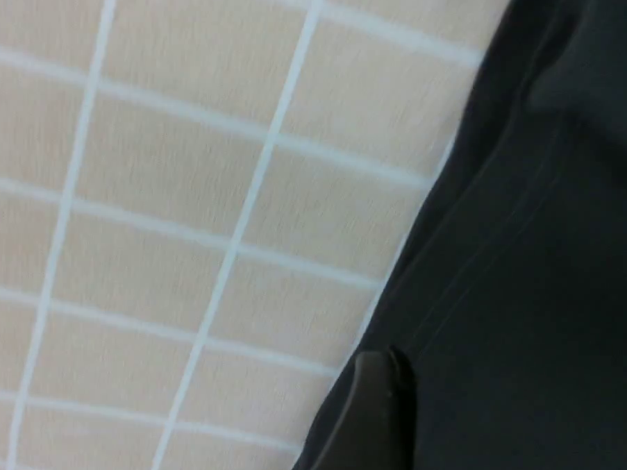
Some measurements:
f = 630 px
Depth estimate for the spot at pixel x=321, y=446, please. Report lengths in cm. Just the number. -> 21.4
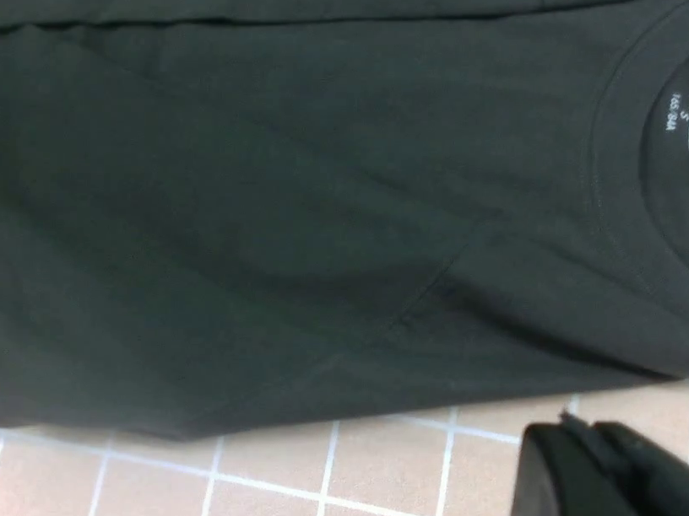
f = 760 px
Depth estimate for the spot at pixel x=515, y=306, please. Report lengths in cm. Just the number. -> 31.7
